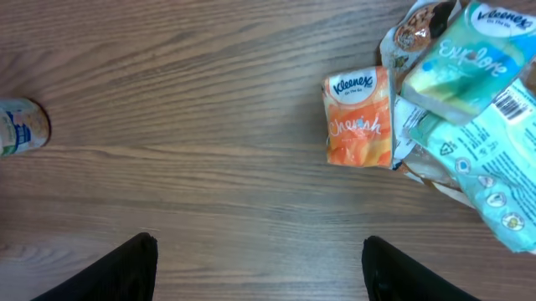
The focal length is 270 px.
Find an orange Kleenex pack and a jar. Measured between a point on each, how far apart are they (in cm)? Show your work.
Orange Kleenex pack: pixel (358, 127), depth ≈ 21.0 cm
Jar: pixel (20, 127), depth ≈ 31.3 cm
Offset across the image ≈ 35.7 cm
Depth offset = 31.3 - 21.0 = 10.3 cm
Total distance = sqrt(offset across the image^2 + depth offset^2) = sqrt(35.7^2 + 10.3^2) = 37.2 cm
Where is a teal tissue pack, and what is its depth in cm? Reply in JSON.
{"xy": [463, 57], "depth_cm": 17.2}
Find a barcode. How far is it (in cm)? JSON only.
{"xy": [510, 106], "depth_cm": 18.1}
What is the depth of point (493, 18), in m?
0.17
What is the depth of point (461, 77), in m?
0.17
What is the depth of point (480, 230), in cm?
25.6
